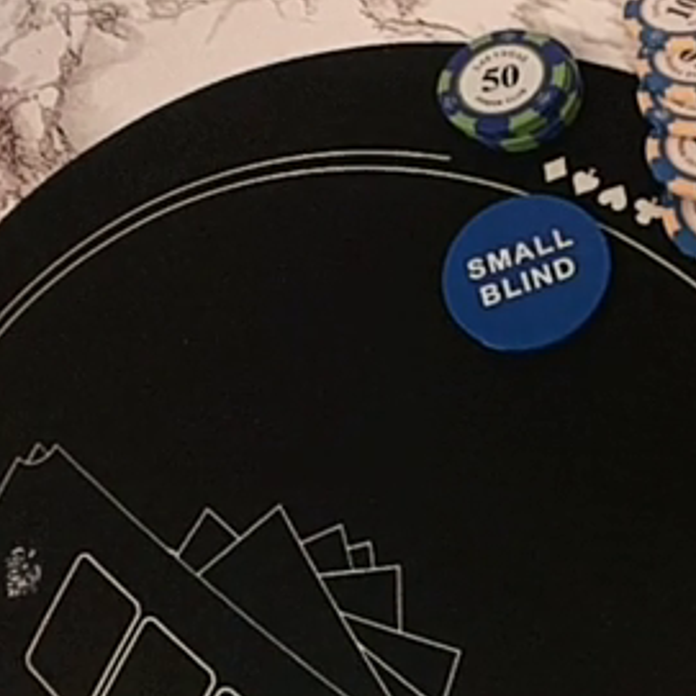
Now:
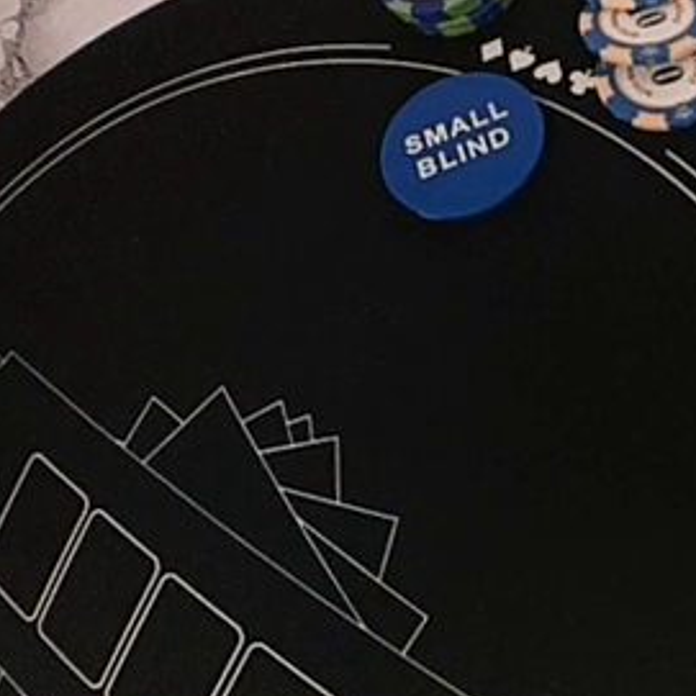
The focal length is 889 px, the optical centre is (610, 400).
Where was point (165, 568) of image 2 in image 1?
[221, 682]
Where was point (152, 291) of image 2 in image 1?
[205, 398]
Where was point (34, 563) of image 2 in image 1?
[83, 664]
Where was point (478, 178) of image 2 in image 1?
[543, 310]
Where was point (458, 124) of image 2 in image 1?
[522, 250]
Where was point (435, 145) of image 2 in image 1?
[498, 271]
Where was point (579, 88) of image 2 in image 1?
[644, 217]
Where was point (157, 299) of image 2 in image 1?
[210, 407]
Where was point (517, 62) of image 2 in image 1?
[581, 185]
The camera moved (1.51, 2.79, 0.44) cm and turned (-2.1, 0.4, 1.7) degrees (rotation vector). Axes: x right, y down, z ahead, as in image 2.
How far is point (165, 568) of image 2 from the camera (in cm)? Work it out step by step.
Match in image 1: (221, 682)
Lens distortion: too large to triangulate
Depth by eye ≈ 22.7 cm
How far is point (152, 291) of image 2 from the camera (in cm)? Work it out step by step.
Match in image 1: (205, 398)
Lens distortion: too large to triangulate
Depth by eye ≈ 25.2 cm
